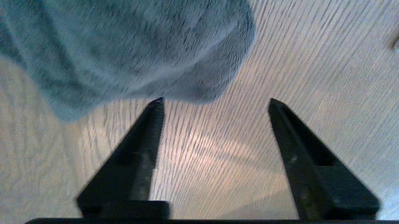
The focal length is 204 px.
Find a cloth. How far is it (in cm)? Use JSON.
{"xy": [131, 47], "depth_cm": 13.1}
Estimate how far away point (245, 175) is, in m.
0.28
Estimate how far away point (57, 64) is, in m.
0.15
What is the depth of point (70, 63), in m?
0.14
